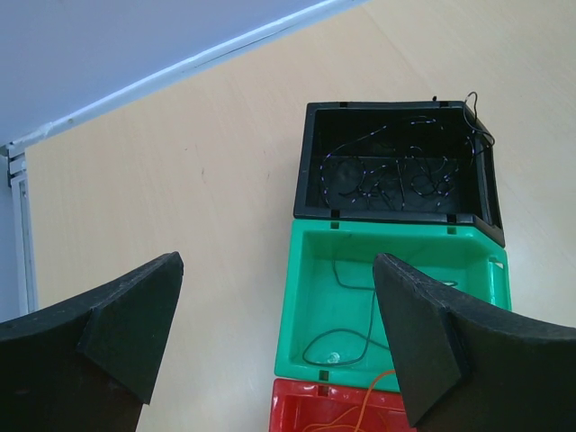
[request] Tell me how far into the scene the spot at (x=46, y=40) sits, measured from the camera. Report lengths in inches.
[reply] ~16.2 in
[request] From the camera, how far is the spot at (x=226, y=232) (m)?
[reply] ~0.376 m
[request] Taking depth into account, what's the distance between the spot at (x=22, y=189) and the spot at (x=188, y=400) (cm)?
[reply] ~36.7 cm
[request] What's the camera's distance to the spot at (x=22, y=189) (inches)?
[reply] ~18.3 in
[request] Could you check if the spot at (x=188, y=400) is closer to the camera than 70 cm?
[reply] yes
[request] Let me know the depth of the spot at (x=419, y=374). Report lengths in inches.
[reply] ~3.9 in
